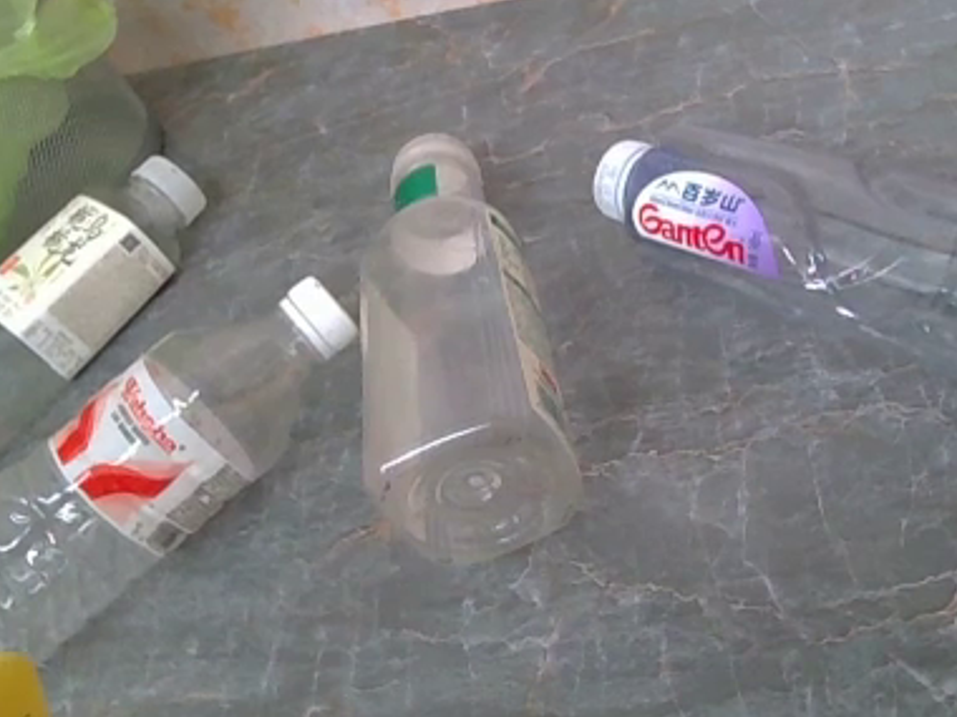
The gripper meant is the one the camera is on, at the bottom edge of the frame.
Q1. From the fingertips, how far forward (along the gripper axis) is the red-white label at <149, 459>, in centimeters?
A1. 24.0 centimeters

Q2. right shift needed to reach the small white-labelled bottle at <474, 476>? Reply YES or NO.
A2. NO

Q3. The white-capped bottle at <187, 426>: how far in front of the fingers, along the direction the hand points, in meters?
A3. 0.249 meters

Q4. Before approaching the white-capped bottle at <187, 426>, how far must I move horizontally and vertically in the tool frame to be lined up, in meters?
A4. left 0.130 meters, then down 0.122 meters

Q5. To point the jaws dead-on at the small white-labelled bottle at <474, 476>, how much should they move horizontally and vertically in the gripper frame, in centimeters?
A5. left 1.8 centimeters, then down 9.9 centimeters

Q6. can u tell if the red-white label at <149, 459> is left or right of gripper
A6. left

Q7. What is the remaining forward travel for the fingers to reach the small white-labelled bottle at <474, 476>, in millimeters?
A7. 182 millimeters

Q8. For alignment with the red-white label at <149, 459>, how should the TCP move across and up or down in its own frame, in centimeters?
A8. left 14.3 centimeters, then down 13.1 centimeters

